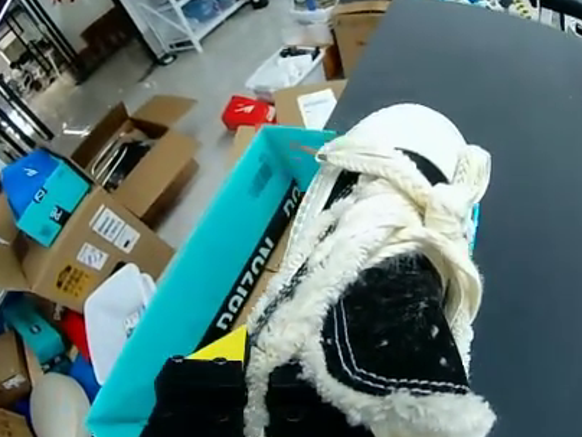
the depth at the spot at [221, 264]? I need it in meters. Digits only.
0.289
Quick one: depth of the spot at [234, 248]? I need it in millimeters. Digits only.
300
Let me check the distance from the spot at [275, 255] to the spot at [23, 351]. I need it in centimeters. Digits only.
129.4
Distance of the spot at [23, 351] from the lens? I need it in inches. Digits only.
32.2
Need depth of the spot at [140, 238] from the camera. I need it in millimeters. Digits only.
1193
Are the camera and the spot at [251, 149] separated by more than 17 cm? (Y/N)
Y
